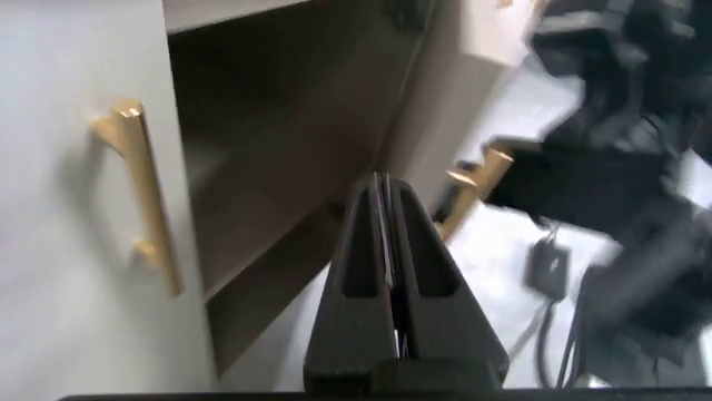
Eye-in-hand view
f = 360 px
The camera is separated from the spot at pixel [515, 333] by 37.6 in.
